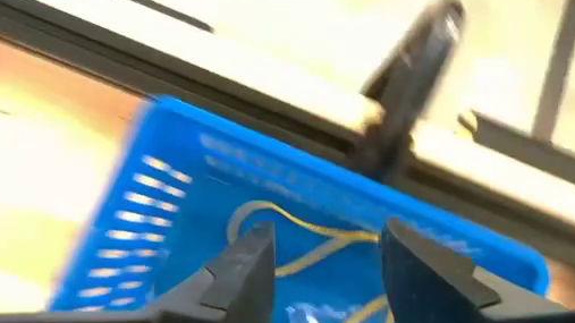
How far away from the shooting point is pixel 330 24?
2.699ft

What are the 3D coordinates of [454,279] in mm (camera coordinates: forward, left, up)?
(66, -31, -22)

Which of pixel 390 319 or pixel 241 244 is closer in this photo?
pixel 241 244

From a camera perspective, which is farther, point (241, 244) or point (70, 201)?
point (70, 201)

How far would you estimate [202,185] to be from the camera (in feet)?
0.56

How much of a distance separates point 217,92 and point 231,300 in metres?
0.13

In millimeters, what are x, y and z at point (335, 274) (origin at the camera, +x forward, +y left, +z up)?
(173, -23, -54)

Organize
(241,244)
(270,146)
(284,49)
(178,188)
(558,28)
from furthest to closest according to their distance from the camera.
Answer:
(558,28) > (284,49) > (178,188) > (270,146) > (241,244)

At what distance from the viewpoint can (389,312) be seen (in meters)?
0.17

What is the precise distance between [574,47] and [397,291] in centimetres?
110.8

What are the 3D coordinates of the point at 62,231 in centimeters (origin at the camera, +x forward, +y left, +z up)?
(17.0, 10.3, -3.2)

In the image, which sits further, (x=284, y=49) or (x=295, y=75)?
(x=284, y=49)

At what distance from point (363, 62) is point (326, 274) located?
0.71 metres

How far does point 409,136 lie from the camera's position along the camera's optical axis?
0.498 ft

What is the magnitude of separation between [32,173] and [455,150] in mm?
202

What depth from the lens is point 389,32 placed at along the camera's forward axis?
831mm

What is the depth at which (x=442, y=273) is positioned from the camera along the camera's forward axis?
0.222 ft

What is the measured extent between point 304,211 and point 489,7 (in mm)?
942

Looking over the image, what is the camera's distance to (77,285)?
118 mm

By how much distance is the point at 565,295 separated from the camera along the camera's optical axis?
0.596 ft

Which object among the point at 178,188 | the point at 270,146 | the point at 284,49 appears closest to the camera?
the point at 270,146

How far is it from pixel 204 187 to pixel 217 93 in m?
0.04

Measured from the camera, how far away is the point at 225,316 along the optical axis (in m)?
0.05
